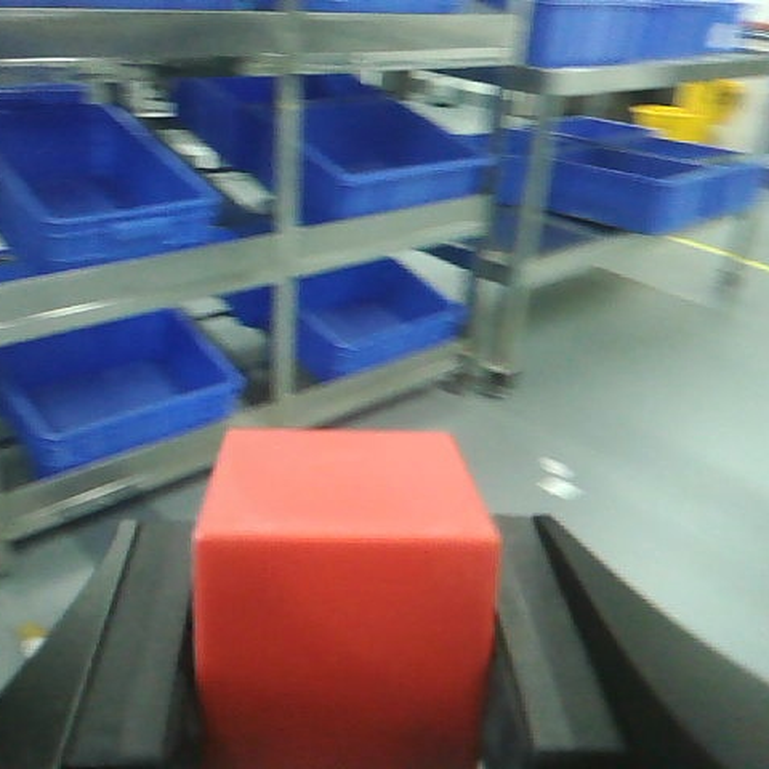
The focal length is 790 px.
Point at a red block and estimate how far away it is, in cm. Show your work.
Location: (346, 545)
Endpoints: (194, 599), (494, 599)
Apparent span = 494 - 194 = 300 px
Actual span ≈ 3.3 cm
Depth = focal length * actual span / apparent span = 790 * 3.3 / 300 = 8.7 cm
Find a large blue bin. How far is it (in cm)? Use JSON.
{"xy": [76, 185], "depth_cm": 172.1}
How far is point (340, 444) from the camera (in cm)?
10.3
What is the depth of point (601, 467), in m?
1.890
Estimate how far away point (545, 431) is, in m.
2.015
